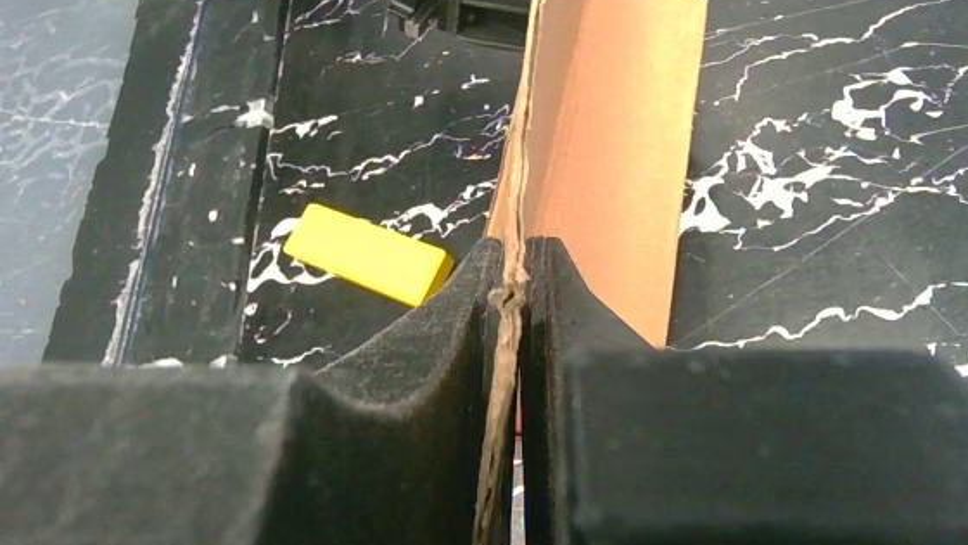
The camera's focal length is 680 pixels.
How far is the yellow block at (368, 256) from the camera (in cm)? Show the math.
Actual size ≈ 2.9 cm
Edge pixels: (358, 283), (380, 227)
Size in pixels = √((380 − 358)² + (283 − 227)²) = 60 px
Depth = focal length × actual size / size in pixels = 680 × 2.9 / 60 = 32.9 cm
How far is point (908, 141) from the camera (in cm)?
30.1
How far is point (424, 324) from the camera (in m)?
0.10
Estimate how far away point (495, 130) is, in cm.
36.4
